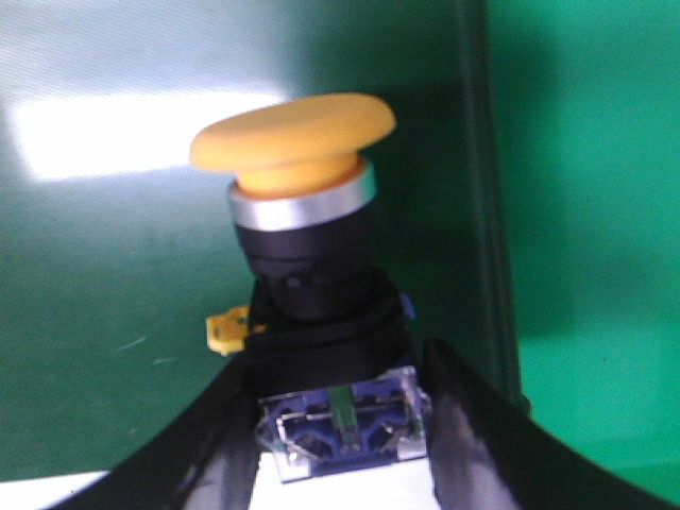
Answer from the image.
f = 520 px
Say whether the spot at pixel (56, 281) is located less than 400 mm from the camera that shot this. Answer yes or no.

Yes.

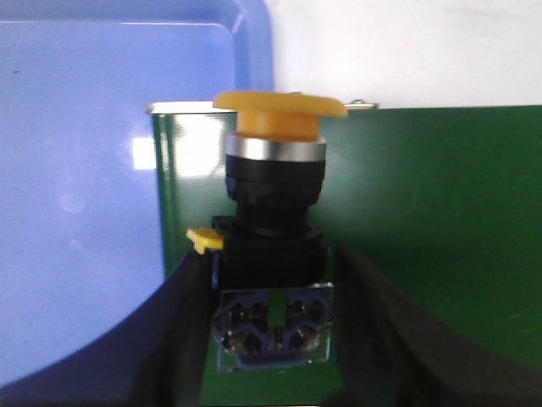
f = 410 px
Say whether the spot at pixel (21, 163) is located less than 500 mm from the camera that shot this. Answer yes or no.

Yes.

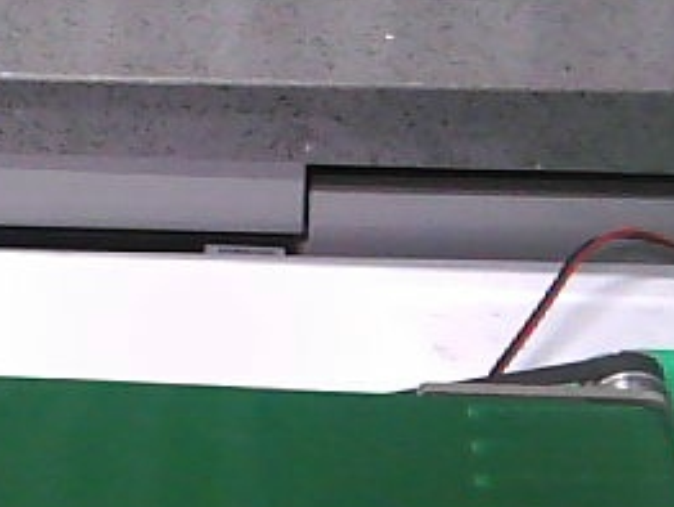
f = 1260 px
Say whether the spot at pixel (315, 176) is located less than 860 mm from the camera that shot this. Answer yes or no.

Yes.

